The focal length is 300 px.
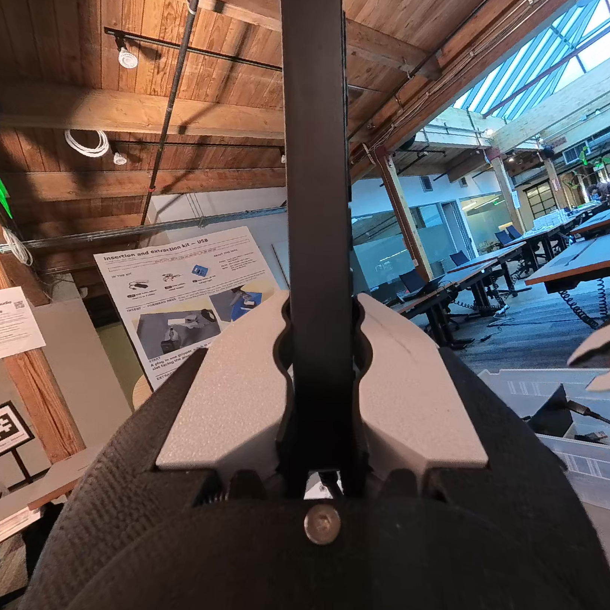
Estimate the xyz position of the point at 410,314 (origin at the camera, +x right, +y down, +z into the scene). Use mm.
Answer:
(1003, 98, 2750)

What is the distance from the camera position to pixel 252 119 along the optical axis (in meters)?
3.60

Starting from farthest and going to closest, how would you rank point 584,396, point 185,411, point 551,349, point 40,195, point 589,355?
point 40,195 > point 551,349 > point 584,396 > point 589,355 > point 185,411

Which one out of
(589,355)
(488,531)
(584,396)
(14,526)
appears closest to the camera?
(488,531)

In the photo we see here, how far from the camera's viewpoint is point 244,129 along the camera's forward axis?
3.52m

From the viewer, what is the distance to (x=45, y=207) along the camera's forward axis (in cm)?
413.7

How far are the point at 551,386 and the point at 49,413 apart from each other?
9.006 feet

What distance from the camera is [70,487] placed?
1.29 metres

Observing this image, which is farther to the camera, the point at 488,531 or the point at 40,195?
the point at 40,195

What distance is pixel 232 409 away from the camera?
0.07 m

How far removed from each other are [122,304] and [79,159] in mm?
3984

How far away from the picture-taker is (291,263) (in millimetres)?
104

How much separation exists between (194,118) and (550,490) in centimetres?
387.2

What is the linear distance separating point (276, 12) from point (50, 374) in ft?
10.20

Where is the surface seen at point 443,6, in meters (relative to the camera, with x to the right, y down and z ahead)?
(1.457, -3.079, 3.149)

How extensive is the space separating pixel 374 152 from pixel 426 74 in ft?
4.33

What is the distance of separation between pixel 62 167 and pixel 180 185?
1227mm

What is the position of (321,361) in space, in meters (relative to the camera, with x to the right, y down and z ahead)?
(0.006, 0.020, 0.102)

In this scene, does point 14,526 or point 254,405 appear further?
point 14,526

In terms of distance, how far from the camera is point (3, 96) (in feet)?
7.94

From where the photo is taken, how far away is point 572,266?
1.51 meters

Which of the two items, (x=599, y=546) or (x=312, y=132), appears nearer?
(x=599, y=546)

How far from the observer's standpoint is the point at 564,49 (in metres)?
4.70
